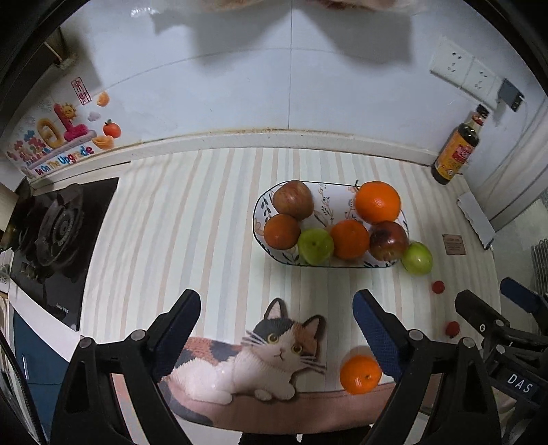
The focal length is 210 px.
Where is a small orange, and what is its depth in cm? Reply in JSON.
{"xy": [360, 373], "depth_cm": 21.7}
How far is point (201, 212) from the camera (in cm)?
37.9
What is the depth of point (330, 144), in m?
0.43
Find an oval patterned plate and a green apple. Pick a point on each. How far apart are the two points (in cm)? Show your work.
Oval patterned plate: pixel (326, 195), depth ≈ 37.4 cm
Green apple: pixel (315, 246), depth ≈ 27.8 cm
Offset in the image plane ≈ 9.6 cm
Depth offset = 37.4 - 27.8 = 9.6 cm
Straight-line distance = √(offset in the image plane² + depth offset²) = √(9.6² + 9.6²) = 13.6 cm
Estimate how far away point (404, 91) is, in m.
0.28
